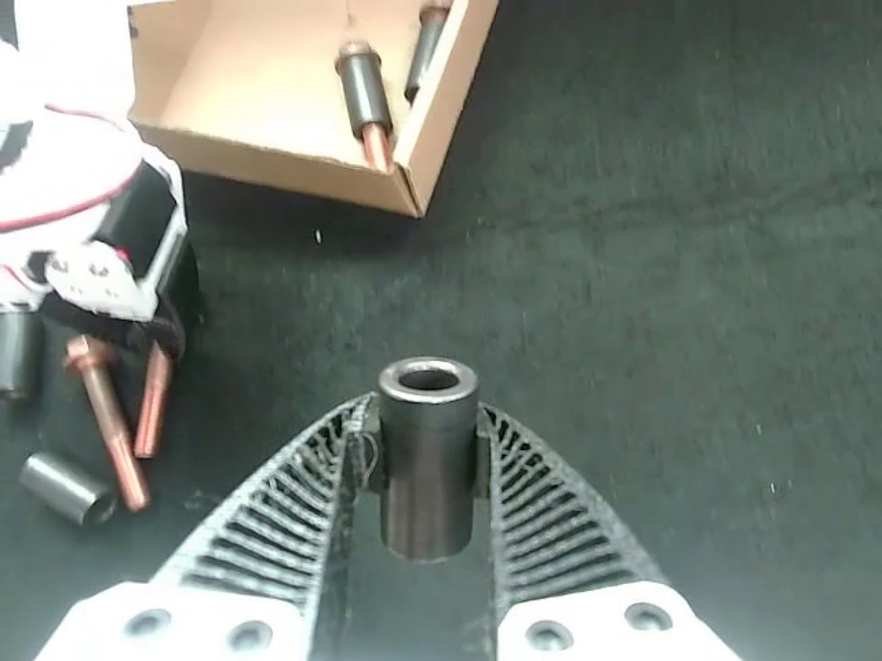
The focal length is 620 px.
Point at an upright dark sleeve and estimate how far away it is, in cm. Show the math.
Position in the image: (426, 455)
Endpoints: (427, 357), (431, 560)
Apparent size = sqrt((431 - 427)^2 + (560 - 357)^2) = 203 px
Physical size ≈ 4.2 cm
Distance = focal length * physical size / apparent size = 620 * 4.2 / 203 = 12.8 cm
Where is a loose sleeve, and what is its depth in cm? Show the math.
Position in the image: (64, 489)
Endpoints: (26, 462), (108, 516)
Apparent size = sqrt((108 - 26)^2 + (516 - 462)^2) = 98 px
Physical size ≈ 3.8 cm
Distance = focal length * physical size / apparent size = 620 * 3.8 / 98 = 24.0 cm
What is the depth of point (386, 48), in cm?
30.1
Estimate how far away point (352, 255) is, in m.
0.27
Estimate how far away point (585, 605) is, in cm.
7.7
